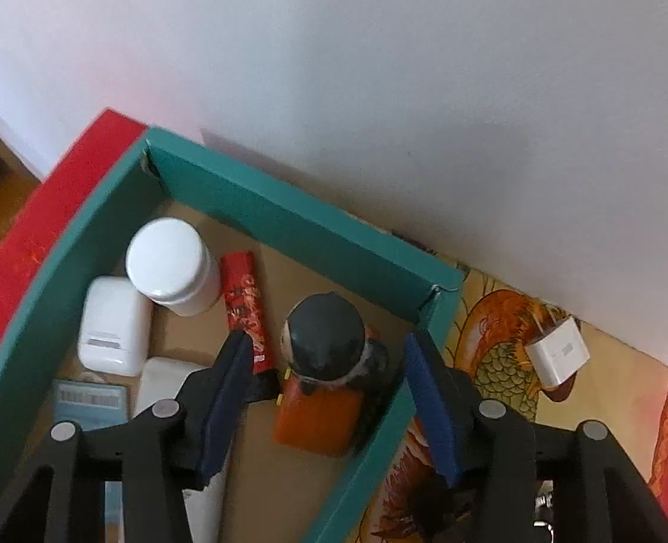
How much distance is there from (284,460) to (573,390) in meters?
0.173

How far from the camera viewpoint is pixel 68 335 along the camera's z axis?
171 millimetres

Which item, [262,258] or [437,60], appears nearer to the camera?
[437,60]

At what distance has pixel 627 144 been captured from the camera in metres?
0.101

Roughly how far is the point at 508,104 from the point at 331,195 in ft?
0.401

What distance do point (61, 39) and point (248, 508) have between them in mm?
327

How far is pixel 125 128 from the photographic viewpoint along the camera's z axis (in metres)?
0.224

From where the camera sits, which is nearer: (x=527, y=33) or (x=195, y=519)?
(x=527, y=33)

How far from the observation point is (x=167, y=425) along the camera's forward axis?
2.76 inches

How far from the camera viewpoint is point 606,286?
170 millimetres

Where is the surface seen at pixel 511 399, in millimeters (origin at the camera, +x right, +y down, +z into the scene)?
(99, 73, 181)

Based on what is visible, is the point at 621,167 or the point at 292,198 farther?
the point at 292,198

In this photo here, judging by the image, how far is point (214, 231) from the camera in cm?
20.6

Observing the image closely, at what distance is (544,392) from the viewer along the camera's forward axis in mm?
182

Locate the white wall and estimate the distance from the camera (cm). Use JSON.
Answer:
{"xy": [379, 21], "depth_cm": 11.0}

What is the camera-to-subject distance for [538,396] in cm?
18.1

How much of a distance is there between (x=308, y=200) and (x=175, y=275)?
0.227ft

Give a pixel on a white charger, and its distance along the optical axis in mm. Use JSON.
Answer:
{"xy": [557, 356], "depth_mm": 172}

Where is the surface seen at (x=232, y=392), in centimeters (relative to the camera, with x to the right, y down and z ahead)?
(-2.6, 3.2, 9.1)

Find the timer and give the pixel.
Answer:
[316,418]
